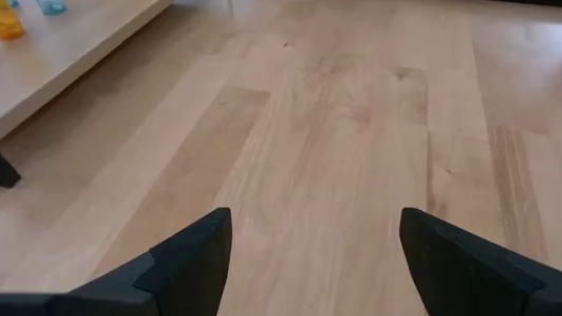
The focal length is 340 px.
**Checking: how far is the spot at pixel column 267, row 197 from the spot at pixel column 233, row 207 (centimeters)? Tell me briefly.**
2.4 centimetres

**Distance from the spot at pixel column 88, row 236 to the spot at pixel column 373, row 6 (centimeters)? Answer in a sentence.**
That's roughly 42.4 centimetres.

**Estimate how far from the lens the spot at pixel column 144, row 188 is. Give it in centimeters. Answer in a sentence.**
I'd estimate 24.1 centimetres.

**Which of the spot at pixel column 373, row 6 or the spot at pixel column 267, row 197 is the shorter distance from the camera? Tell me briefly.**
Going with the spot at pixel column 267, row 197.

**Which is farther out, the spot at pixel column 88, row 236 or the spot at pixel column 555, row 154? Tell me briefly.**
The spot at pixel column 555, row 154, I'd say.

